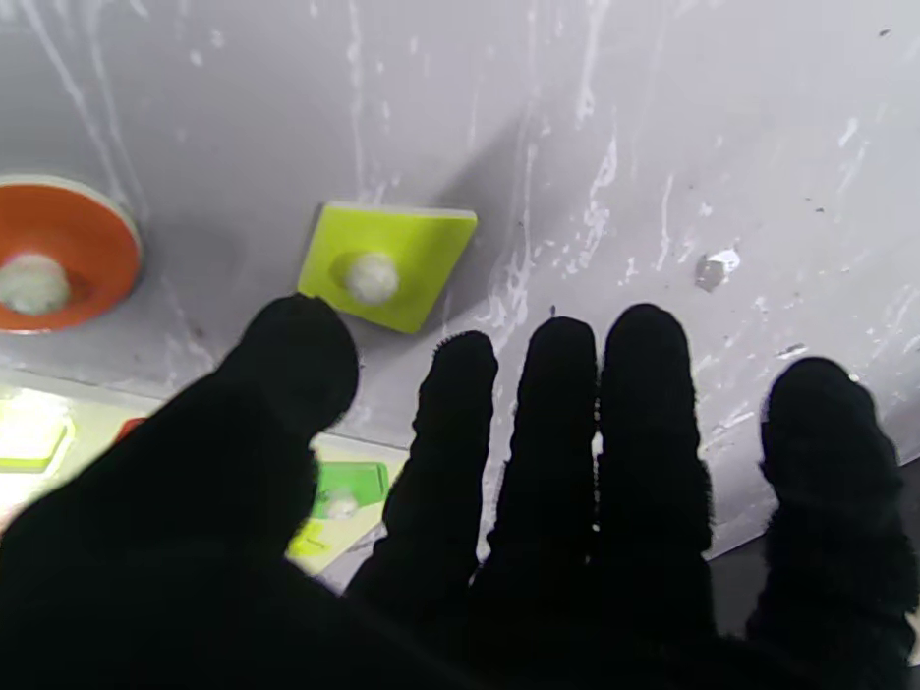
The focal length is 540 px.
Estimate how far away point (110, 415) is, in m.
0.166
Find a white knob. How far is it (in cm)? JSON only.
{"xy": [28, 281], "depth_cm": 11.7}
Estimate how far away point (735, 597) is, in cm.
44.7
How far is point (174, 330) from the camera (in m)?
0.151
